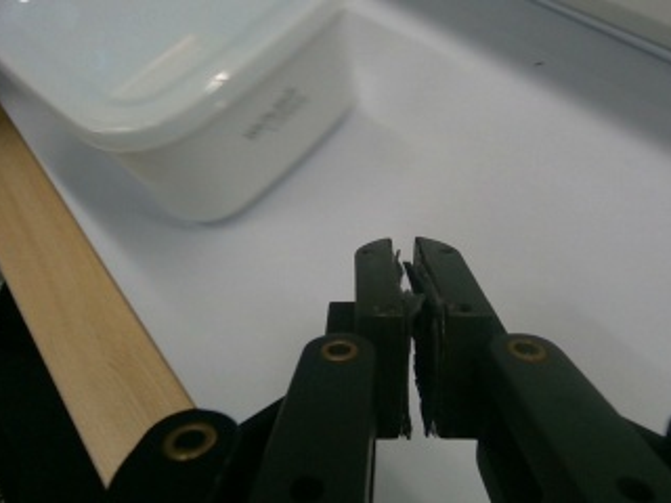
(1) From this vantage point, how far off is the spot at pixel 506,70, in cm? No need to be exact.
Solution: Depth: 21cm.
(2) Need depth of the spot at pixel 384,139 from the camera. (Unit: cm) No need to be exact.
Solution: Maybe 20cm.
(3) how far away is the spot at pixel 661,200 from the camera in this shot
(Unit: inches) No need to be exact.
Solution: Around 6in.
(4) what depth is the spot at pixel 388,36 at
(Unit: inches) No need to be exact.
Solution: I'd say 9in.
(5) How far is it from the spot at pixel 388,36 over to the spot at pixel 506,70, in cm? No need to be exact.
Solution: They're about 6cm apart.
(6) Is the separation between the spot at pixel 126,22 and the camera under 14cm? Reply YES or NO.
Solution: NO
